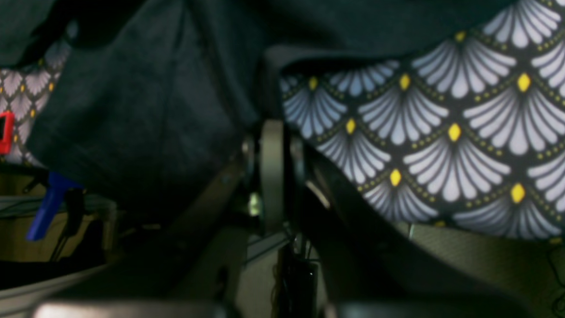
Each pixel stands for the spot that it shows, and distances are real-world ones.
Measured point to point, the point at (x=372, y=28) and the point at (x=200, y=22) are 83 millimeters apart.
The camera's distance to the point at (x=130, y=67) comes out to 146 millimeters.
The z-distance from the camera to the point at (x=315, y=169) is 84 millimeters.
The Euclidean distance from the point at (x=172, y=2) to the point at (x=130, y=67) measures 42 millimeters.
The point at (x=426, y=203) has a depth from the camera of 98 millimeters.
The camera sees the point at (x=200, y=22) at a depth of 132 millimeters.
The camera is separated from the point at (x=279, y=9) by 117 millimeters.
Measured from the camera, the point at (x=172, y=2) is 142 millimeters away.
